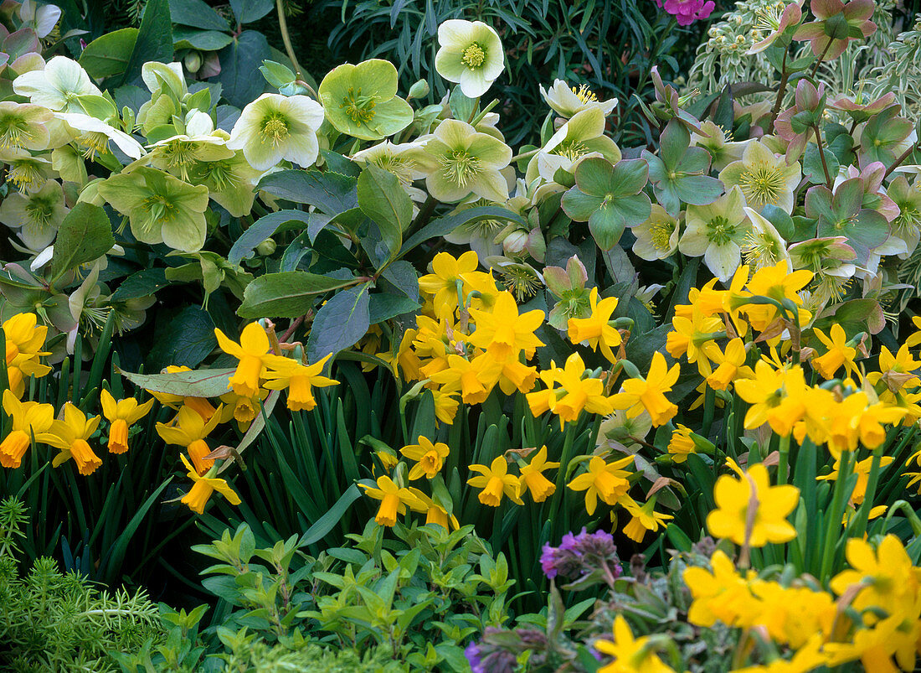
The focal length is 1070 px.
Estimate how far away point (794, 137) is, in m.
0.976
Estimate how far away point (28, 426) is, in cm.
86.9
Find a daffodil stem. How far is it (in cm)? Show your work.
Pixel: (835, 516)
Opposite edges: (821, 581), (847, 451)
Apparent size = √((847 - 821)² + (581 - 451)²) = 133 px
True size ≈ 8.1 cm
Distance from the camera = focal length × true size / apparent size = 1070 × 8.1 / 133 = 65.2 cm
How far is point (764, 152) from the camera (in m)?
0.979
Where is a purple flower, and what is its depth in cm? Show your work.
Pixel: (581, 556)
Opposite edges: (541, 561), (616, 551)
Apparent size = √((616 - 541)² + (561 - 551)²) = 76 px
True size ≈ 4.7 cm
Distance from the camera = focal length × true size / apparent size = 1070 × 4.7 / 76 = 66.2 cm
